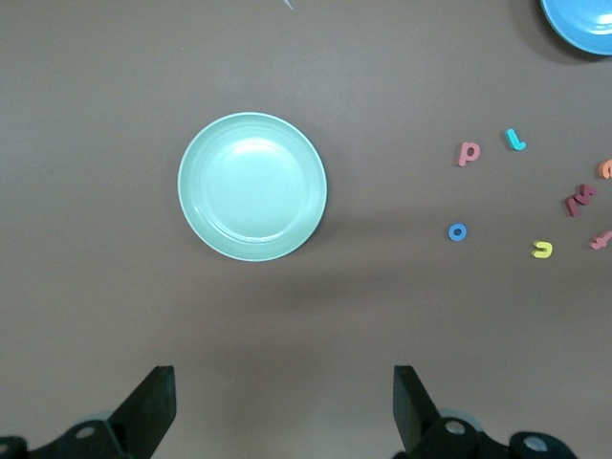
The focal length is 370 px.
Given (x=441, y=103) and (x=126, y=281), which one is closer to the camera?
(x=441, y=103)

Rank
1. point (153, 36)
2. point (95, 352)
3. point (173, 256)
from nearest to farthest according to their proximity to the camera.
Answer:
point (153, 36), point (173, 256), point (95, 352)

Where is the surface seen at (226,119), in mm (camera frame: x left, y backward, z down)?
(105, -470, -146)

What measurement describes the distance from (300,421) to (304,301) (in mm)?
208

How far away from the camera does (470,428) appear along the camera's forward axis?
10.4 cm

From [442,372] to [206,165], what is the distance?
470 millimetres

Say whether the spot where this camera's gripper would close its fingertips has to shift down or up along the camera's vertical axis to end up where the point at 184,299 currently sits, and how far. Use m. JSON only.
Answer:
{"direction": "down", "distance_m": 0.036}

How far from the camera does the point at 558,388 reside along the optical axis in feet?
1.905

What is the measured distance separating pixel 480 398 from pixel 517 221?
0.288 m

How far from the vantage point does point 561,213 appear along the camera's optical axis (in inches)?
20.49

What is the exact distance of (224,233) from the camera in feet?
1.698

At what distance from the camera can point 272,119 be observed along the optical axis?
46.7 cm

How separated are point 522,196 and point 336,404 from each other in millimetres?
421

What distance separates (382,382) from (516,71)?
0.484 meters

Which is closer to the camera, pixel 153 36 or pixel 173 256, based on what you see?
pixel 153 36

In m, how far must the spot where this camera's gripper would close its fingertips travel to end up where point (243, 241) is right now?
0.369

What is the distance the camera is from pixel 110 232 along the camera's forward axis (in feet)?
1.743

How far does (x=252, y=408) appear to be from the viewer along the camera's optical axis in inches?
23.33

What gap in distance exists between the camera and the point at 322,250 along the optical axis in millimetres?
534

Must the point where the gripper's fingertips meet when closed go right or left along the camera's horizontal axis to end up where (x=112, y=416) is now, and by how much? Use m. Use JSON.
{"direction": "left", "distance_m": 0.051}

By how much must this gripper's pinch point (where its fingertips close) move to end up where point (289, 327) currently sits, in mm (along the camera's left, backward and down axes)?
(20, -397, 80)

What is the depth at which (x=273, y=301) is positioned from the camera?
0.552 meters

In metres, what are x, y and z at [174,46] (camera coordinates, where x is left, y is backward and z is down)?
(0.174, -0.476, -0.243)

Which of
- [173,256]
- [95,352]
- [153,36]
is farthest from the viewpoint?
[95,352]

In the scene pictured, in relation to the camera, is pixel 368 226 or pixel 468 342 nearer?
pixel 368 226

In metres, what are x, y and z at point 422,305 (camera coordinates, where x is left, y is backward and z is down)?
(-0.169, -0.552, 0.107)

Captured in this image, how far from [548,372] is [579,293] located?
13.5 cm
